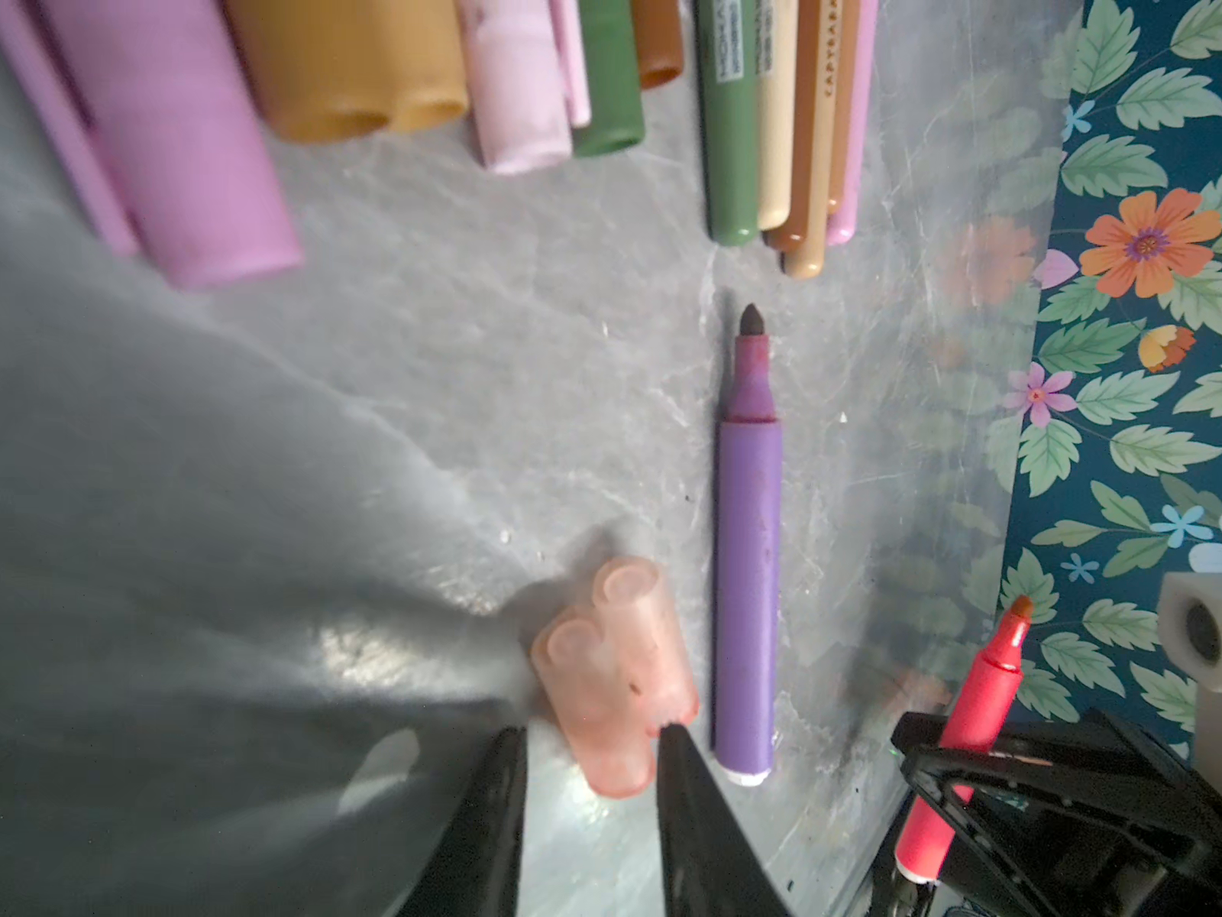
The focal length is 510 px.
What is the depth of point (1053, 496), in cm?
54.3
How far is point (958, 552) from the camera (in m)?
0.366
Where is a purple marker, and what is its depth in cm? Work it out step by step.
Position in the image: (750, 450)
Opposite edges: (740, 784), (754, 306)
Apparent span = √((754 − 740)² + (784 − 306)²) = 478 px
True span ≈ 12.3 cm
Distance from the camera = focal length × true span / apparent span = 510 × 12.3 / 478 = 13.1 cm
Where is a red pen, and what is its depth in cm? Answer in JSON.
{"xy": [989, 692], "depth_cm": 19.3}
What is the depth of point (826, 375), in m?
0.175
